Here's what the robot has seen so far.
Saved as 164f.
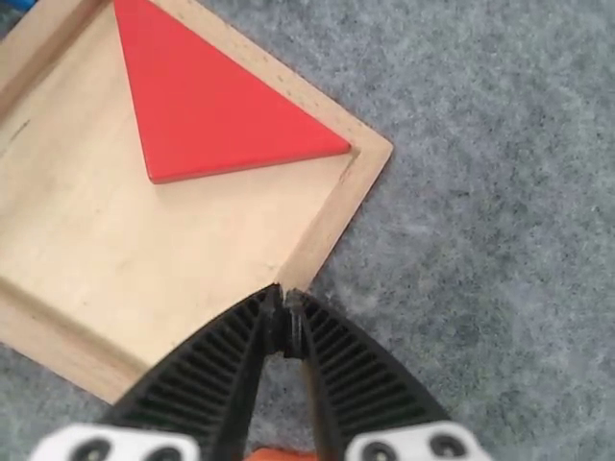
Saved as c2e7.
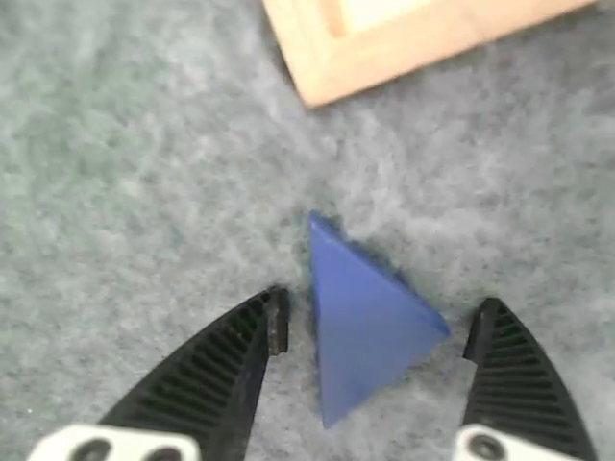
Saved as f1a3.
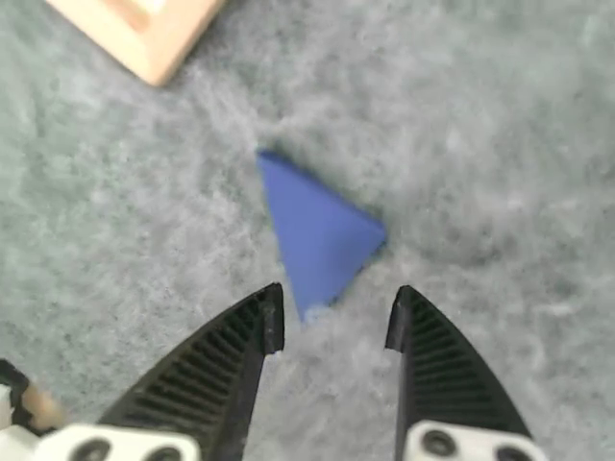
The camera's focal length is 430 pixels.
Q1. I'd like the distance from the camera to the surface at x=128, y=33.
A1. Around 110 mm.

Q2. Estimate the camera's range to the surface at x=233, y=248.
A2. The camera is 149 mm from the surface at x=233, y=248.

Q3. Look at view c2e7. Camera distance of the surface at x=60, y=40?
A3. About 88 mm.

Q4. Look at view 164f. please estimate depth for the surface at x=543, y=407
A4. Maybe 169 mm.

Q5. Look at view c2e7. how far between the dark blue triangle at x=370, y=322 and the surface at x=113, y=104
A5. Close to 77 mm.

